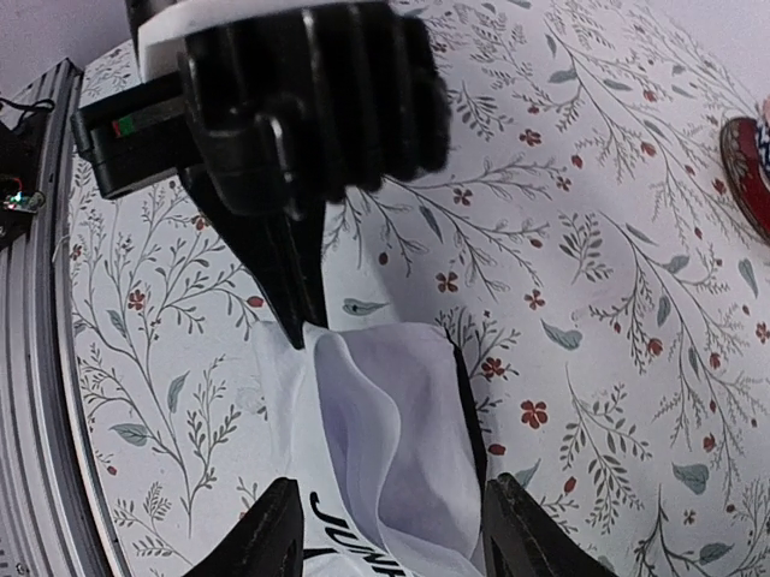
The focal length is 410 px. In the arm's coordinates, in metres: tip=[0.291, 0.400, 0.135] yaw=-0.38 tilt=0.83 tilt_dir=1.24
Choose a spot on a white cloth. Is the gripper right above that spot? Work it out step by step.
White cloth: pixel (369, 432)
Where the gripper would land: (402, 472)
Error right in the image ≈ -0.012 m
Error up in the image ≈ 0.018 m
Image right, in the arm's axes = (cos(yaw), sin(yaw)) = (cos(-0.38), sin(-0.38)) = (0.929, -0.371)
Image up, in the arm's axes = (-sin(yaw), cos(yaw)) = (0.371, 0.929)
Move = error right * image right + error up * image up = -0.012 * (0.929, -0.371) + 0.018 * (0.371, 0.929) = (-0.004, 0.021) m
Target = tip + move = (0.291, 0.400) + (-0.004, 0.021) = (0.287, 0.421) m
Distance to move = sqrt((-0.004)^2 + 0.021^2) = 0.021 m
Lined up (within 0.02 m)? 0.021 >= 0.02, so no
